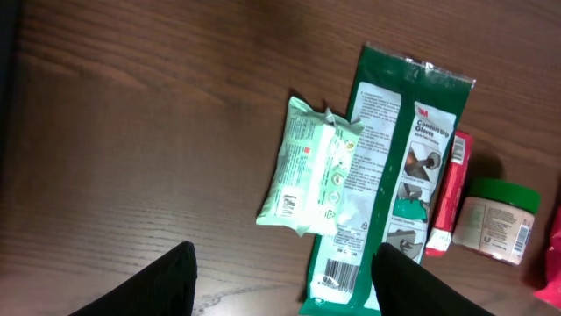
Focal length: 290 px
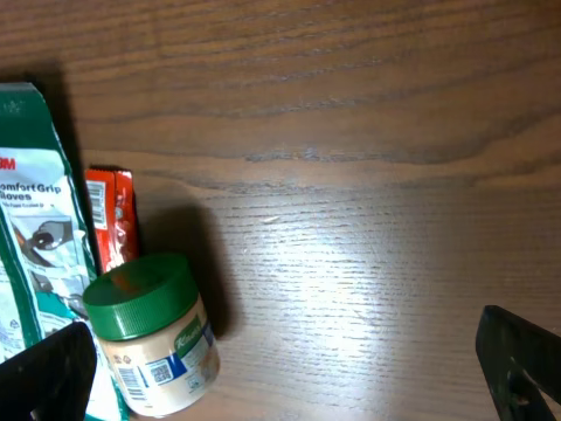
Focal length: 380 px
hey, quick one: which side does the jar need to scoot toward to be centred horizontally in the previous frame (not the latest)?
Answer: left
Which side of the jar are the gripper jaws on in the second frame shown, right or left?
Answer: right
